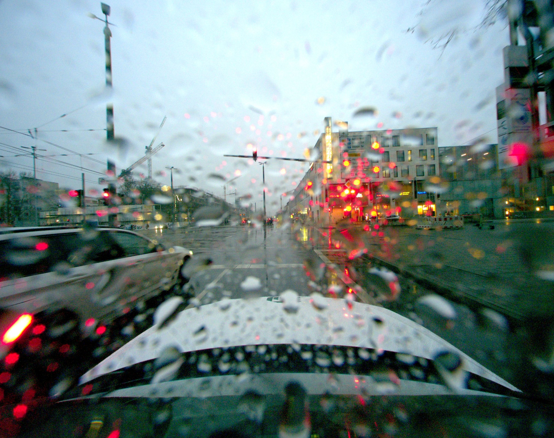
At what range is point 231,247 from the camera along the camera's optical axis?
11037 millimetres

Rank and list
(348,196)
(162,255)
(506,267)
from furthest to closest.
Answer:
(348,196) > (506,267) > (162,255)

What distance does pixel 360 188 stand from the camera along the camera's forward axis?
50998 mm

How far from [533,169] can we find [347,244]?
30.5 feet

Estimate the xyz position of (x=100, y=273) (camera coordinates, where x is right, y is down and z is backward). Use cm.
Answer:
(-227, 69, -261)

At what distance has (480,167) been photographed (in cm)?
4989

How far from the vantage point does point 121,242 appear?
3126 mm

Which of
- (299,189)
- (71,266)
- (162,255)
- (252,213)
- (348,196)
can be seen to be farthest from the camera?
(299,189)

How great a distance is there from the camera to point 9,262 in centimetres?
189

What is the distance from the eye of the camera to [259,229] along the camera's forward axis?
141ft

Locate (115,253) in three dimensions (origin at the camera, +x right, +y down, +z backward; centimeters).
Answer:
(-236, 50, -297)

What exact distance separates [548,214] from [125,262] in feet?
203

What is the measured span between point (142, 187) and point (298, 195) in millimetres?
47975

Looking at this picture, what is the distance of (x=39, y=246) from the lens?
2186mm

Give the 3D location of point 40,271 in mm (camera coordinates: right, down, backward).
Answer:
(-2347, 512, -2021)

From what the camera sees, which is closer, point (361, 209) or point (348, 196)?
point (348, 196)

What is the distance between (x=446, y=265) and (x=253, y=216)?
38.5 metres

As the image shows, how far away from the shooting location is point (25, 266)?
6.47 ft

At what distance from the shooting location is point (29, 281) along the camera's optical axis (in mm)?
1936

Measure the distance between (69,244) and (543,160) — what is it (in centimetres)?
1666

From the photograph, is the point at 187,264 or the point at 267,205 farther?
the point at 267,205

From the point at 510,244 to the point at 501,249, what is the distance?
1.57 meters

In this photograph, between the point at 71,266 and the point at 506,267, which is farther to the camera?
the point at 506,267
